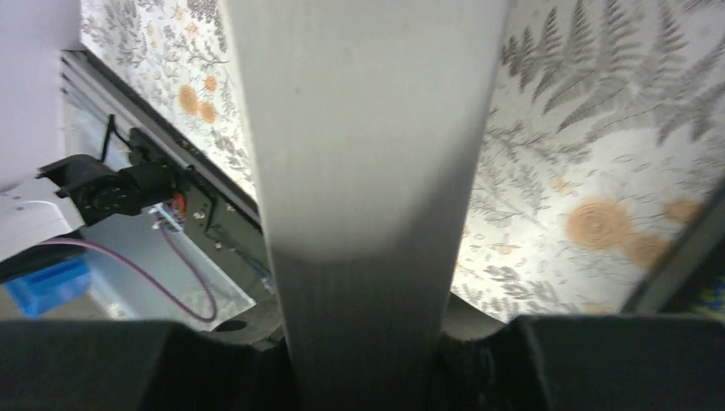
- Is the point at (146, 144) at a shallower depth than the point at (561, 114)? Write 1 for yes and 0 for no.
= 0
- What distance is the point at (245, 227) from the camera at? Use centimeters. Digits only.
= 52.3
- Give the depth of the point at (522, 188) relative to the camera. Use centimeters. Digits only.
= 32.0
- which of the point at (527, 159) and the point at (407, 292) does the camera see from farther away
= point at (527, 159)
